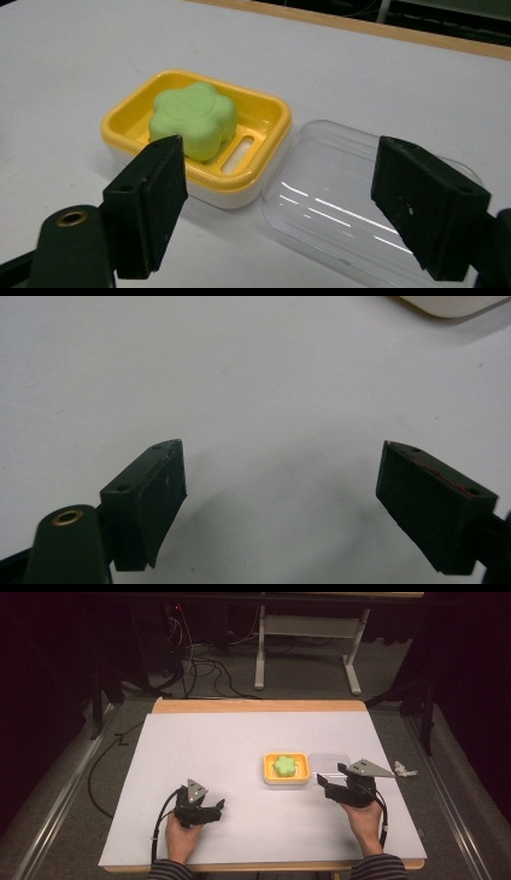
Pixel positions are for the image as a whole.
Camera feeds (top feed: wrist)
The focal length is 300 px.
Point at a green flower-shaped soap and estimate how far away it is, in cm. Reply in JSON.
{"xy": [193, 121], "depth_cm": 20.4}
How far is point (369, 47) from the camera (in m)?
0.345
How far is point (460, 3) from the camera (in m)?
1.284
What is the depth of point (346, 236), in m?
0.192
